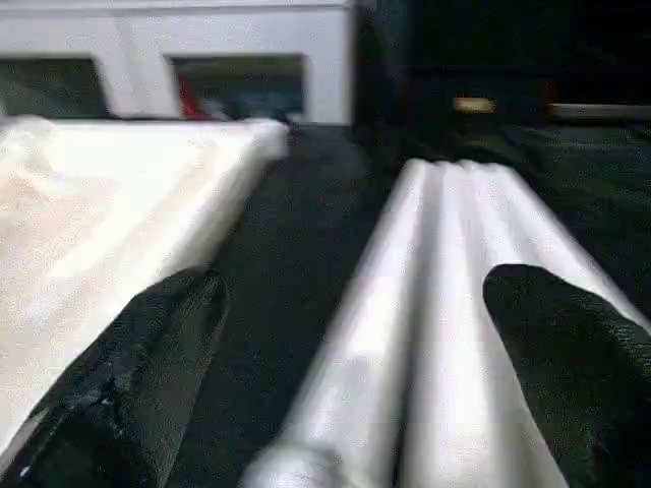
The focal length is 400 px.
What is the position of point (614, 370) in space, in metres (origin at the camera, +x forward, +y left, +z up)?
(0.067, -0.048, -0.021)

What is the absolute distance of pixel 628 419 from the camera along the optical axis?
64mm

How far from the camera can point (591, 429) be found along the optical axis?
0.071m

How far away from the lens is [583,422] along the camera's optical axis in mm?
73

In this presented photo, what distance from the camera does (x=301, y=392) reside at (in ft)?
0.778

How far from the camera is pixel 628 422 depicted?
0.210 ft

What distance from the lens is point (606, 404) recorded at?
0.224 ft

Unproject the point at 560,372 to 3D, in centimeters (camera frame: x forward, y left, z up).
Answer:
(7.9, -4.6, -2.5)

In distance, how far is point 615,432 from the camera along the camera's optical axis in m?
0.066

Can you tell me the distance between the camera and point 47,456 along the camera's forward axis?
0.049 metres
